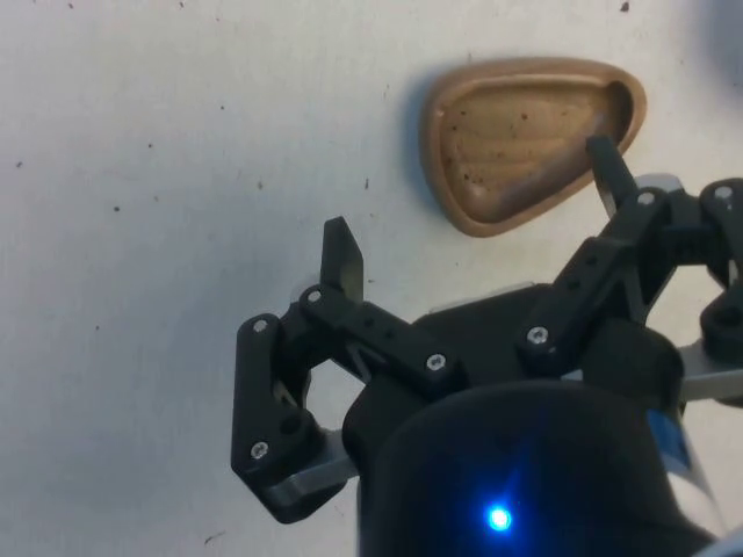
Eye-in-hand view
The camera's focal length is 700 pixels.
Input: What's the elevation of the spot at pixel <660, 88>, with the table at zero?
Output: 0.000 m
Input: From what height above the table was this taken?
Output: 0.309 m
